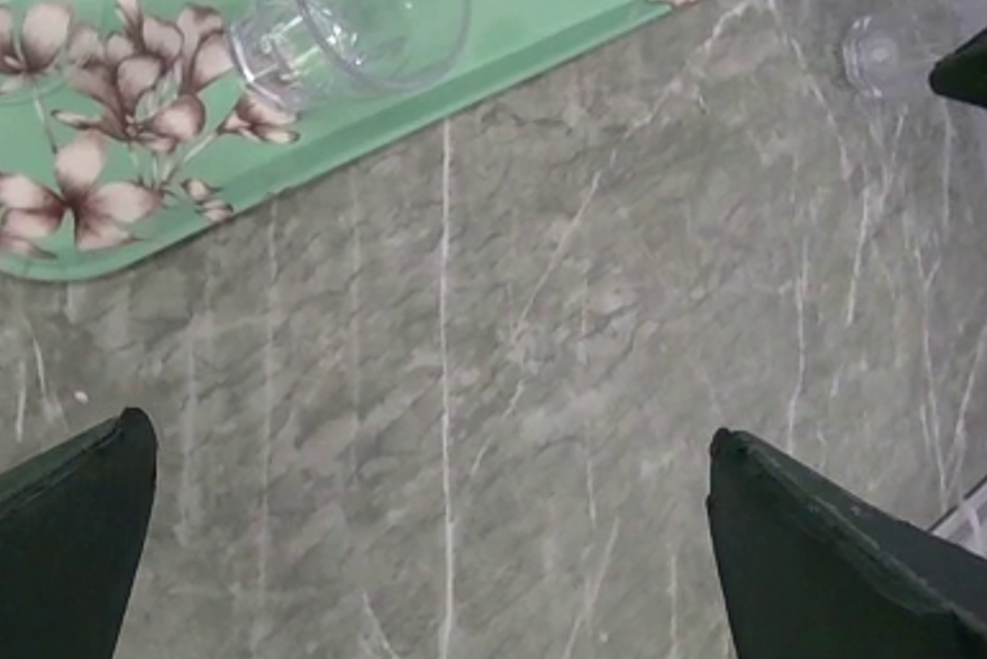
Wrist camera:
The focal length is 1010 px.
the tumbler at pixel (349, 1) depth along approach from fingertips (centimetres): 25
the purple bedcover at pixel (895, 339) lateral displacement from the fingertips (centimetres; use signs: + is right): No purple bedcover in this image
